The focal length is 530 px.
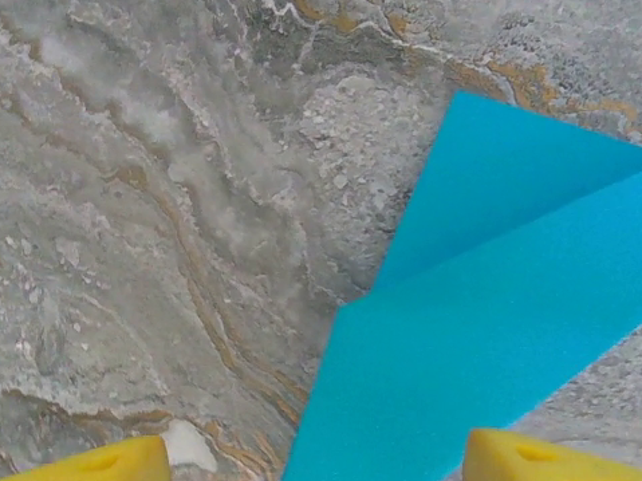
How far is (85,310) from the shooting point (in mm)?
172

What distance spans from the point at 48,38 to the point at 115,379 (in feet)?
0.37

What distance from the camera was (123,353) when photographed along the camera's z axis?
172mm

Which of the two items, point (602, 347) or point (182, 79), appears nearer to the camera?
point (602, 347)

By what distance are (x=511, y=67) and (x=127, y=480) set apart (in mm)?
136

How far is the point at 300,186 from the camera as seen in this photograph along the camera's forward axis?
0.16 m

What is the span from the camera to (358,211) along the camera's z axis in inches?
6.15

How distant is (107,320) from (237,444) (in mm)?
59

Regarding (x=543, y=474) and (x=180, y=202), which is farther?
(x=180, y=202)

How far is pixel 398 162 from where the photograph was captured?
15.3 cm

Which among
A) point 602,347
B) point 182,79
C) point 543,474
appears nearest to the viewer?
point 543,474

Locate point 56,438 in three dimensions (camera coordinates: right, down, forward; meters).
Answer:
(-0.093, 0.070, 0.179)

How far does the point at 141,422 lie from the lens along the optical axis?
0.569ft

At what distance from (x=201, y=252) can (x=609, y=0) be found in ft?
0.44

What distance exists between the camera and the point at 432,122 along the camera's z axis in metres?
0.15

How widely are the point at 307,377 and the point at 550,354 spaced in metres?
0.07

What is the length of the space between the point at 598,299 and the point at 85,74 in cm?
16.1

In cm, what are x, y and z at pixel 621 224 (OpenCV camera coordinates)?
(7.1, -0.4, 12.5)

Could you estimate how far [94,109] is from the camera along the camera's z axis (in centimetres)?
16.5

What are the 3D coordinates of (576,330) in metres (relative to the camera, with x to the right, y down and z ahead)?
(0.063, 0.022, 0.129)

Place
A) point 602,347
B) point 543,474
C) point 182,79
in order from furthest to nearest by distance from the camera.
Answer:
point 182,79
point 602,347
point 543,474

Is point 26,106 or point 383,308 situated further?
point 26,106

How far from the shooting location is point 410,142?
0.15 metres
